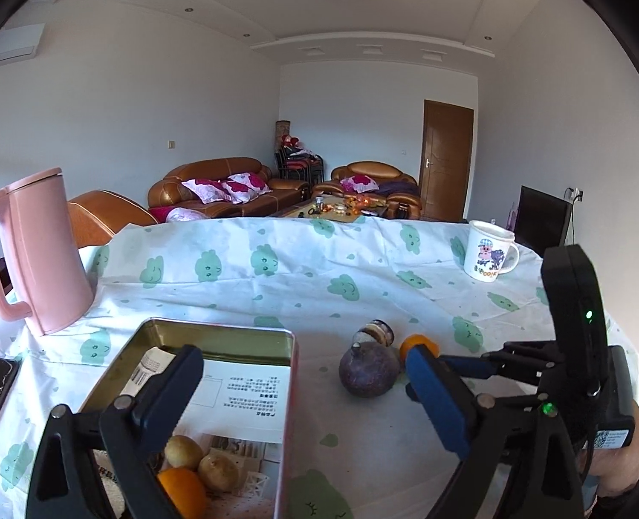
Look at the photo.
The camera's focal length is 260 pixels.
- Along the viewing direction, how far away is the purple fruit @ (369, 371)?
A) 19 cm B) 10 cm
- A
- Along the viewing direction, how far away is the point at (298, 289)?
A) 36 cm B) 23 cm C) 15 cm D) 57 cm
- A
- Along the viewing direction, how far away is the white cartoon mug @ (489, 252)?
A) 40 cm B) 14 cm C) 24 cm D) 67 cm
- A
- Along the viewing direction, how far away is the point at (226, 271)?
A) 12 cm B) 21 cm C) 6 cm D) 39 cm
- D
